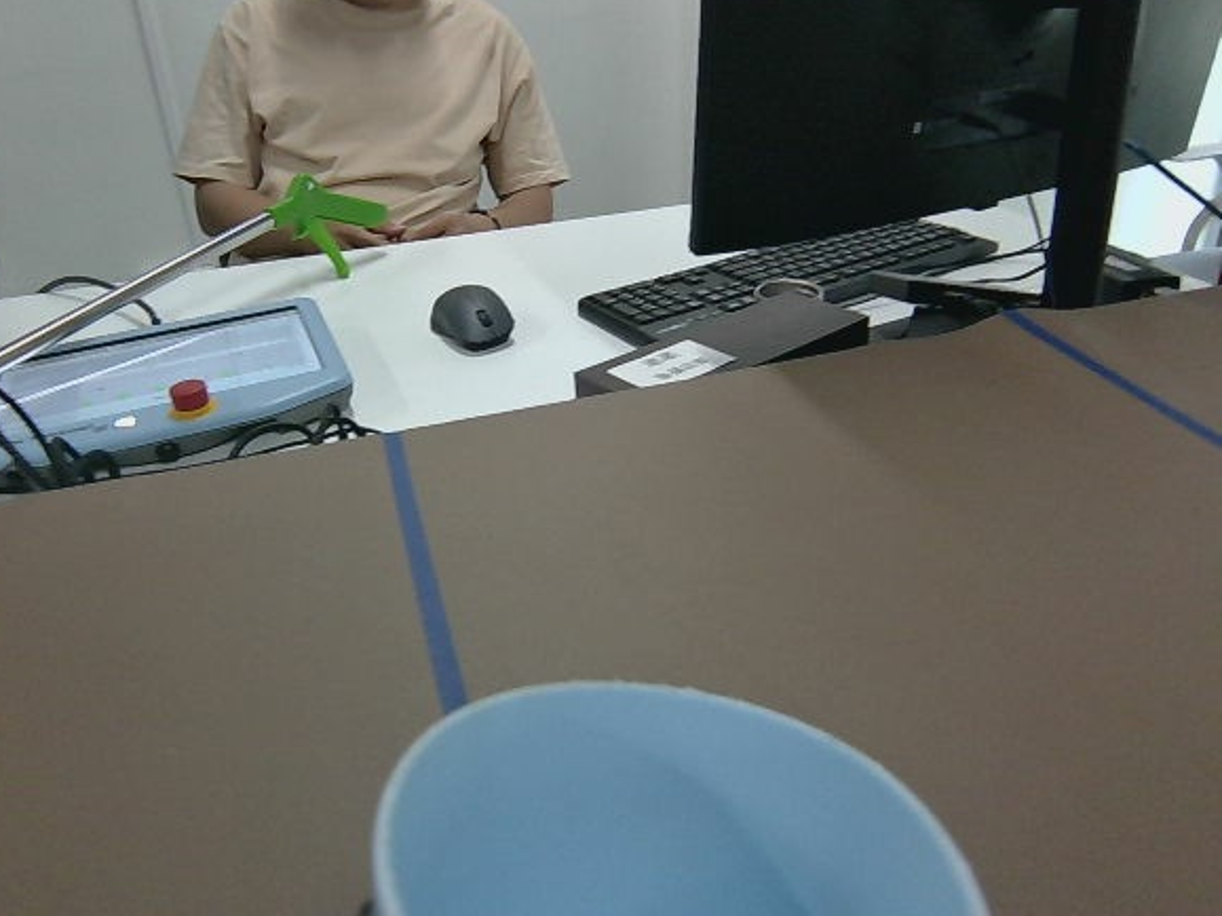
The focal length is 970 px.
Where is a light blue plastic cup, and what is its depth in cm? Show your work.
Position in the image: (558, 798)
Edges: (383, 798), (914, 798)
Size in the image = 914 - 383 = 531 px
True size ≈ 9.3 cm
Distance = focal length · true size / size in the image = 970 · 9.3 / 531 = 17.0 cm
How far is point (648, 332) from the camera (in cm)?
85.9
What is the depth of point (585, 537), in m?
0.445
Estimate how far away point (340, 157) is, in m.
1.386
